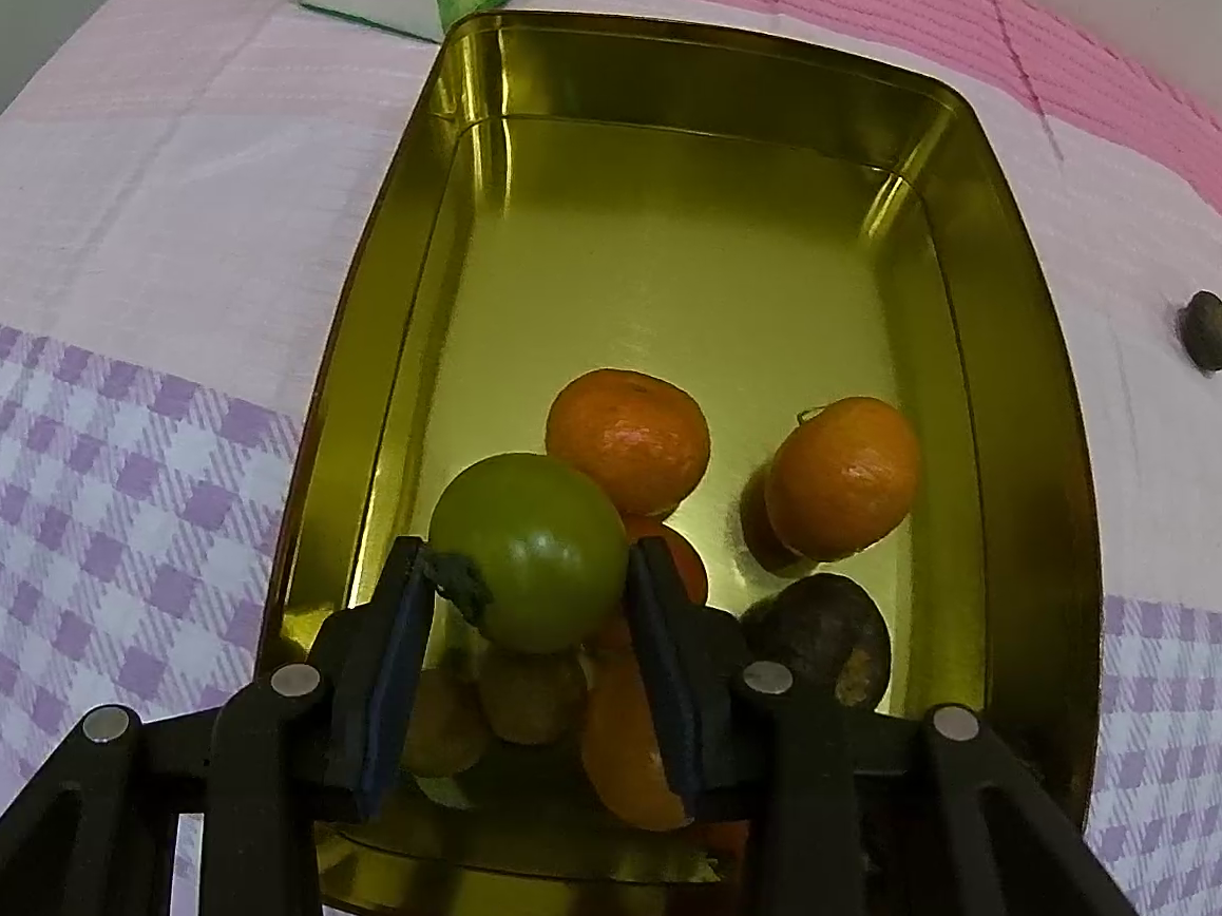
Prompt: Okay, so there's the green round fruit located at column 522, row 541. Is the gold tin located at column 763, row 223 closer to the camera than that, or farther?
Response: farther

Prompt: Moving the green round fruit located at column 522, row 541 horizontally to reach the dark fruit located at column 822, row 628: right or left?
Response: right

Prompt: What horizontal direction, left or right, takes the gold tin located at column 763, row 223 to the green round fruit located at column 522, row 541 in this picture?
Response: left

